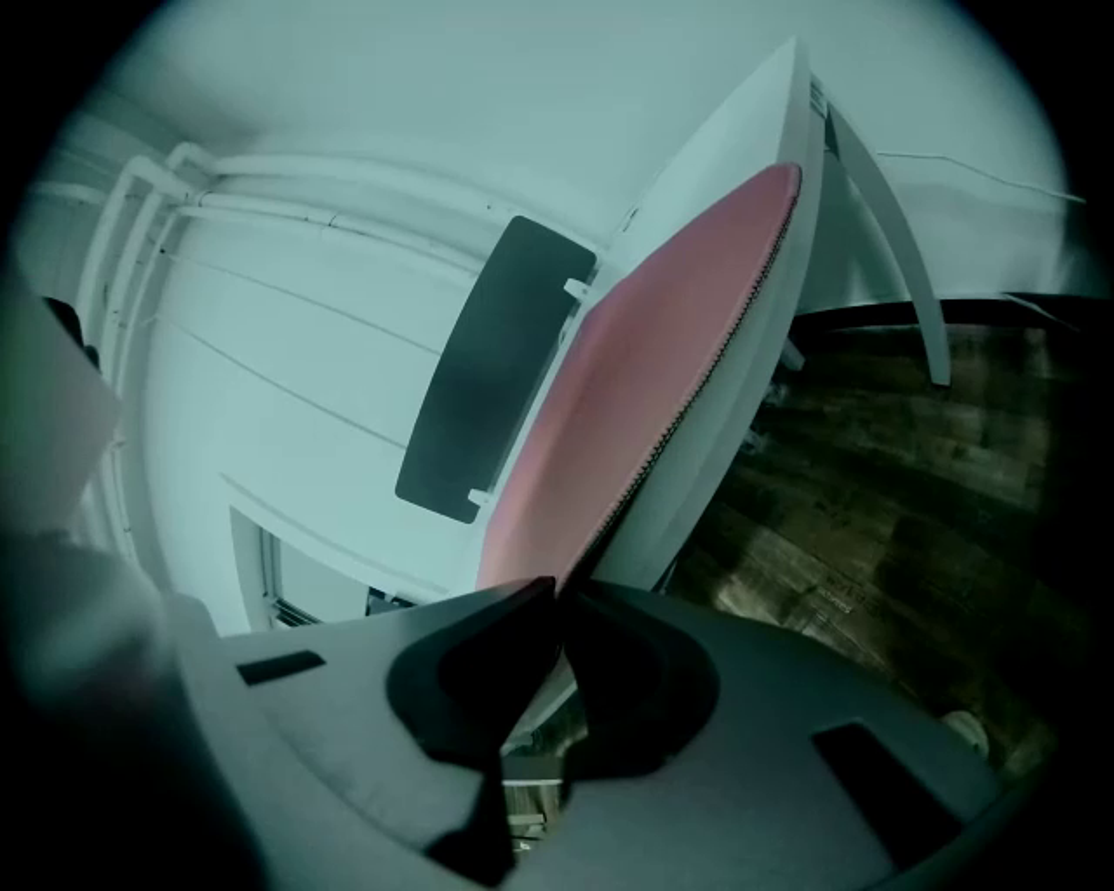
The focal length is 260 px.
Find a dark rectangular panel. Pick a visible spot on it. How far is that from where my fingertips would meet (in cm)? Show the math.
Where the fingertips would meet: pixel (541, 571), depth ≈ 10.7 cm
Dark rectangular panel: pixel (486, 369), depth ≈ 60.1 cm
Ahead = object depth - fingertip depth = 60.1 - 10.7 = 49.4 cm
Right of the fingertips ≈ -16.2 cm
Down from the fingertips ≈ -24.2 cm
Distance = √(ahead² + right² + down²) = √(49.4² + (-16.2)² + (-24.2)²) = 57.3 cm
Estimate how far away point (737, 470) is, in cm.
85.1
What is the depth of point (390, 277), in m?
0.558
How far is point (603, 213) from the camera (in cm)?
52.6
